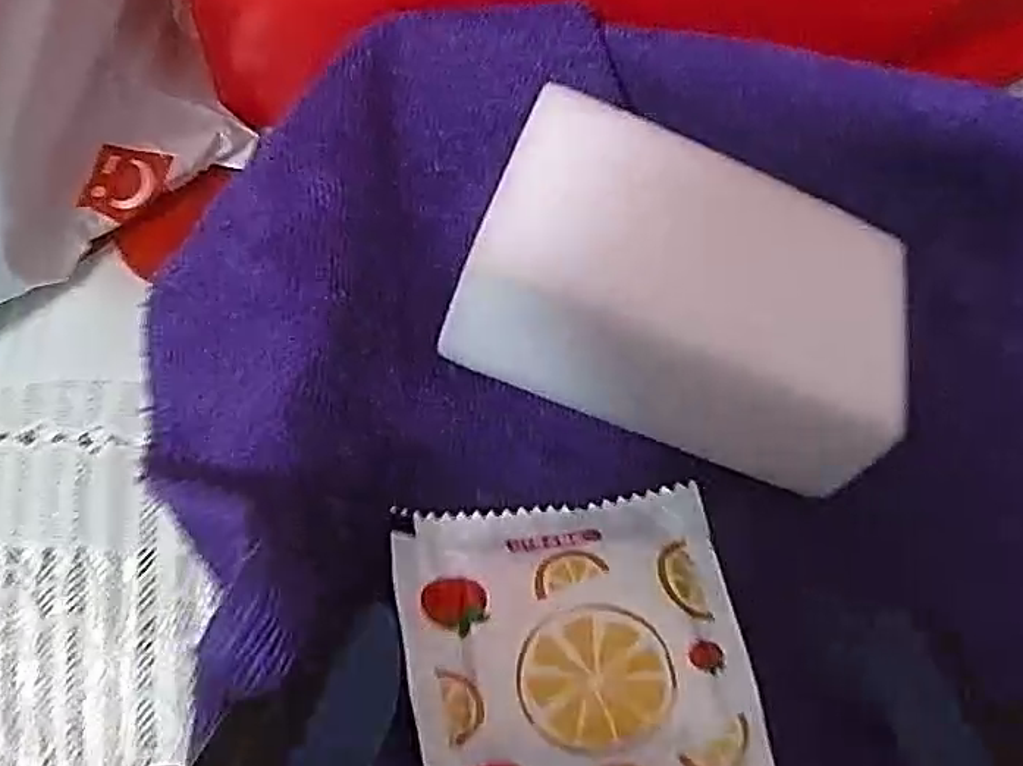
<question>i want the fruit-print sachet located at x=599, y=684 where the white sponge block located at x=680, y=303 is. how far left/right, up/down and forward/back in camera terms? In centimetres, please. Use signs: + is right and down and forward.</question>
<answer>(+1.4, -6.6, +0.1)</answer>
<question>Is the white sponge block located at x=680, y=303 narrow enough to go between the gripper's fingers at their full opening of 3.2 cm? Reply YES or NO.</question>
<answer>NO.</answer>
